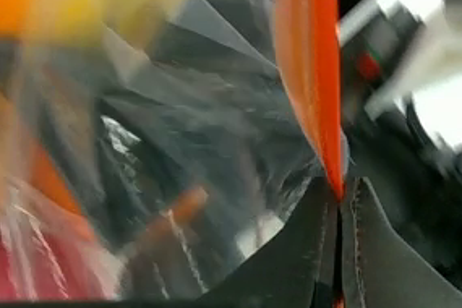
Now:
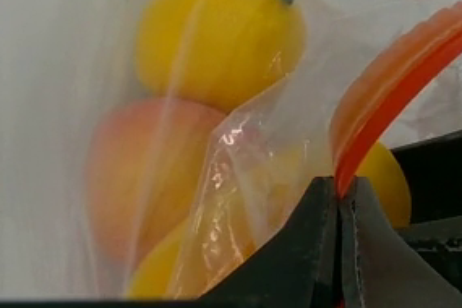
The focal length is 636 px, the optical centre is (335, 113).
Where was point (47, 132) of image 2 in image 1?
out of view
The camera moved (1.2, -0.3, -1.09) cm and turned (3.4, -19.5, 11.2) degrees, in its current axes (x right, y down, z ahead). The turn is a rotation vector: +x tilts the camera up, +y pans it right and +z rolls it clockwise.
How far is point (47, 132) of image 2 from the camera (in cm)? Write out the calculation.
Same point in image 1: out of view, so can't triangulate
Estimated depth ~ 28.0 cm
